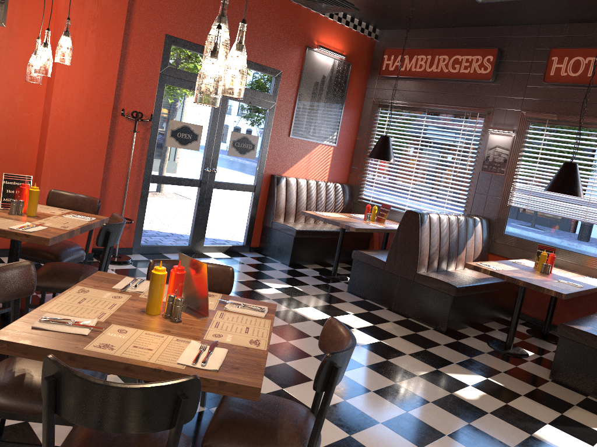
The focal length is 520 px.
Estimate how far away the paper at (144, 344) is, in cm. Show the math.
Edges: (84, 347), (184, 367)
True size ≈ 38.4 cm
Apparent size = √((184 − 84)² + (367 − 347)²) = 102 px
Distance from the camera = focal length × true size ÷ apparent size = 520 × 38.4 ÷ 102 = 195.8 cm
